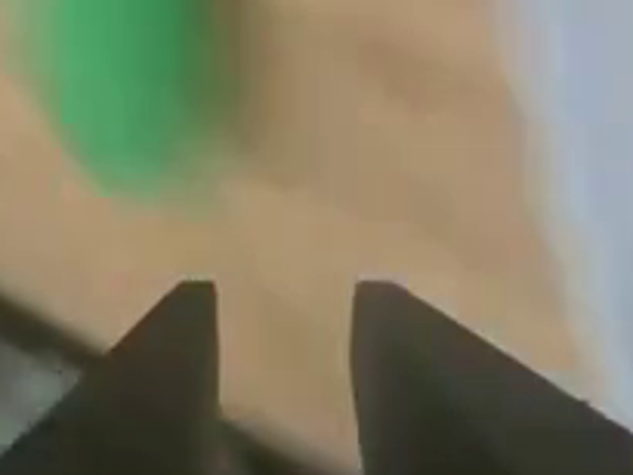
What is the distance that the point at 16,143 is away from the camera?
0.357 metres

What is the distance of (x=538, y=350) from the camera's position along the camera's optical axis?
29.1cm

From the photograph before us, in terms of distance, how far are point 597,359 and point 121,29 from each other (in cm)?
15.5

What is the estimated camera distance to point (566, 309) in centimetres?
28.0

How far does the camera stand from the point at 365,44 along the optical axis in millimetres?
268

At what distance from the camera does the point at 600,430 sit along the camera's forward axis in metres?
0.076

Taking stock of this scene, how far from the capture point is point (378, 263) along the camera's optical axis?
30.2cm

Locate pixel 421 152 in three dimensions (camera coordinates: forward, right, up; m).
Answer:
(0.276, 0.028, 0.024)

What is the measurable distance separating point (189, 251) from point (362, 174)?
0.078 m

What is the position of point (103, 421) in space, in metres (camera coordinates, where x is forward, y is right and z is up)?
(0.072, -0.015, -0.013)

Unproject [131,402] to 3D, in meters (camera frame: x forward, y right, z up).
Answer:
(0.076, -0.014, -0.012)

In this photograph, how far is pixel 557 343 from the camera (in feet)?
0.944

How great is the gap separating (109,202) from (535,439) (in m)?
0.289

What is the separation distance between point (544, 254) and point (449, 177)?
32mm

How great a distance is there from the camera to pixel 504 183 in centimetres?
26.9

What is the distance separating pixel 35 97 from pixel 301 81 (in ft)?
0.358

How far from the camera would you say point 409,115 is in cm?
27.2

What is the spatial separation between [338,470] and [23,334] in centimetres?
13.7
